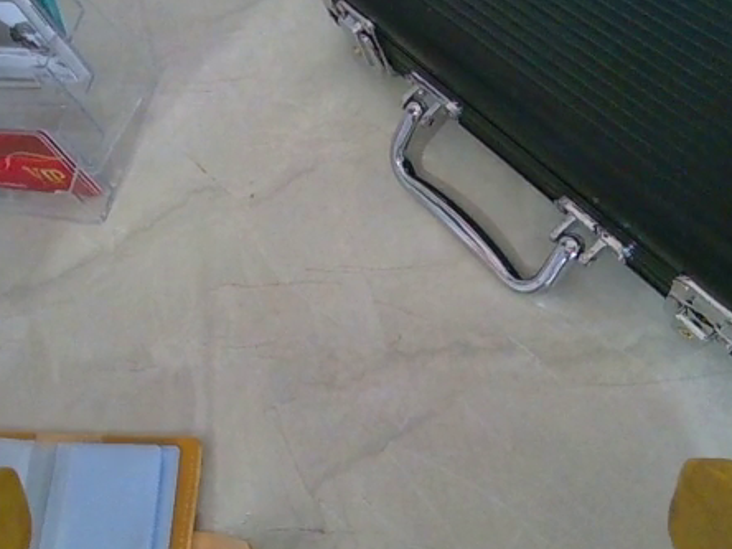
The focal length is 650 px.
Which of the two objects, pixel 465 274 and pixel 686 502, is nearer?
pixel 686 502

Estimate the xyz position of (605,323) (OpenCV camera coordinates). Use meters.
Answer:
(0.098, 0.020, 0.269)

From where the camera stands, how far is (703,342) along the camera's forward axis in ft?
0.840

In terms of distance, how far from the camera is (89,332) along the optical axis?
34.5 cm

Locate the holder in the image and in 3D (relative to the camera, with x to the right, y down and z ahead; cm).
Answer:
(89, 543), at (-12.8, 12.5, 29.6)

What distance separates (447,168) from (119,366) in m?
0.195

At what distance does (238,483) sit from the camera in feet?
0.960

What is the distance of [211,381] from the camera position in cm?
31.3

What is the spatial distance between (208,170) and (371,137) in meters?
0.095

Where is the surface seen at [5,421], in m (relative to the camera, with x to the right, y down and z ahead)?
(-0.195, 0.079, 0.342)

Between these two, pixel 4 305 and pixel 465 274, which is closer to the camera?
pixel 465 274

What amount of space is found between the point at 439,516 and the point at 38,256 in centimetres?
27.1

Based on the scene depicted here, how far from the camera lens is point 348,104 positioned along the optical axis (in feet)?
1.126

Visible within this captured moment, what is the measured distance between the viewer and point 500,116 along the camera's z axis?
25.4 centimetres

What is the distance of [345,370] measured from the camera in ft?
0.969

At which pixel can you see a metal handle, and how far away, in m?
(477, 213), 0.300 m

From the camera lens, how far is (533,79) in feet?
0.793

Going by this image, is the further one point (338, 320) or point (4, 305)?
point (4, 305)

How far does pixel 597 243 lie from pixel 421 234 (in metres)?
0.085
